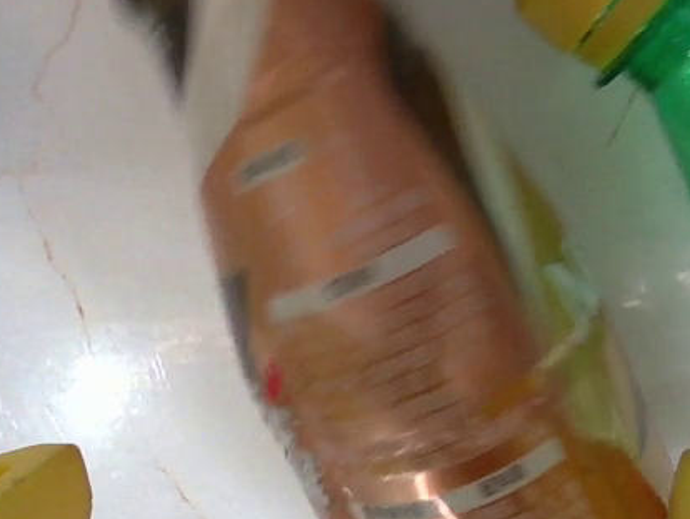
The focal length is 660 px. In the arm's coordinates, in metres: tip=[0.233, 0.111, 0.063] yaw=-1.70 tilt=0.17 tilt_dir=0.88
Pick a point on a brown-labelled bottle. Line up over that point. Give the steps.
Brown-labelled bottle: pixel (392, 346)
Going straight down, the gripper lands at: (381, 479)
Offset right in the image ≈ 0.002 m
Offset up in the image ≈ 0.023 m
Image right, in the arm's axes = (cos(yaw), sin(yaw)) = (cos(-1.70), sin(-1.70)) = (-0.129, -0.992)
Image up, in the arm's axes = (-sin(yaw), cos(yaw)) = (0.992, -0.129)
Move = offset right × image right + offset up × image up = 0.002 × (-0.129, -0.992) + 0.023 × (0.992, -0.129) = (0.023, -0.005) m
New position = tip + move = (0.233, 0.111) + (0.023, -0.005) = (0.256, 0.106) m
Distance to move = √(0.023² + (-0.005)²) = 0.024 m
Lined up already (within 0.02 m)? 0.024 ≥ 0.02, so no
